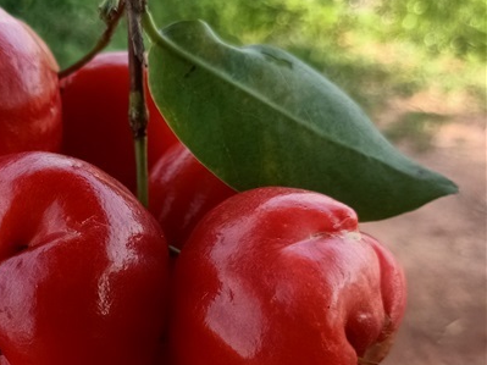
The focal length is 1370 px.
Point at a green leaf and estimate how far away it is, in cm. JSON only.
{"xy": [278, 125], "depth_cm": 31.8}
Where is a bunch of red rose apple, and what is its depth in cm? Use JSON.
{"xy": [108, 267], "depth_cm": 29.0}
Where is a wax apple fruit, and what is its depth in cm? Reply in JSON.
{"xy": [39, 299], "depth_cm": 28.6}
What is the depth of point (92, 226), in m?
0.291
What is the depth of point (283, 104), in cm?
32.0
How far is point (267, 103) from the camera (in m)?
0.319
